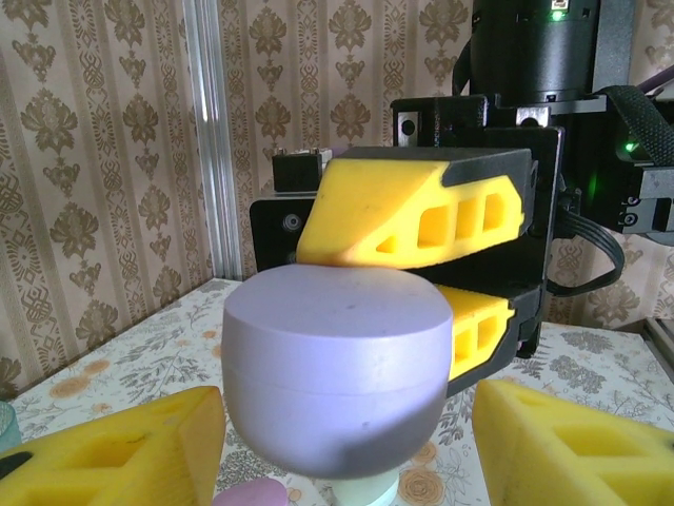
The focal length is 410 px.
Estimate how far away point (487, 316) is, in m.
0.122
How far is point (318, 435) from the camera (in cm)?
6.3
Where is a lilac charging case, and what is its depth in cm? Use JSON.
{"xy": [338, 353], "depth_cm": 6.0}
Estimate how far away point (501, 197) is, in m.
0.112
